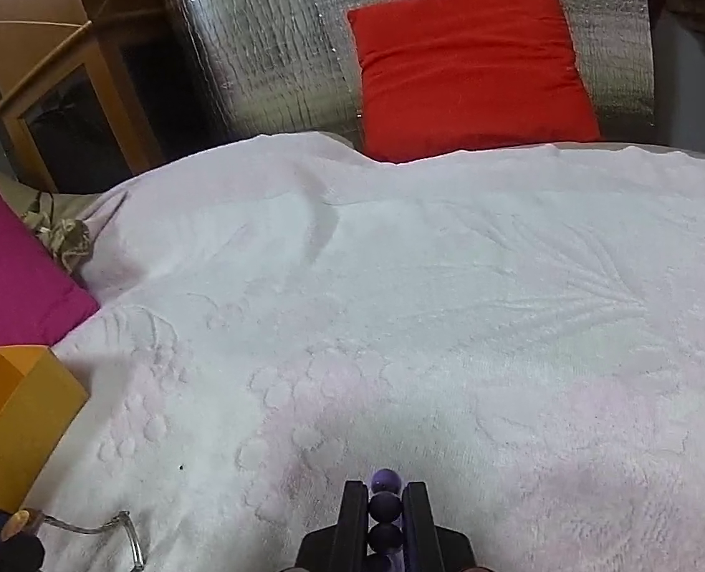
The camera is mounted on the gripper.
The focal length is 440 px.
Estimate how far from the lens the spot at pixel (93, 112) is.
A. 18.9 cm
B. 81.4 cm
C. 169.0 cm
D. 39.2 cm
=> B.
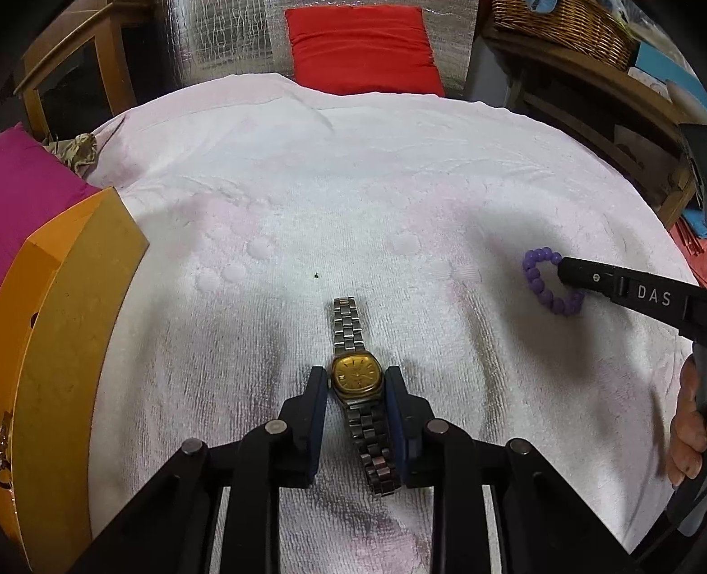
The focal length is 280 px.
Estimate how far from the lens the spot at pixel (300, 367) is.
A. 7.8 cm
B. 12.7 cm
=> B.
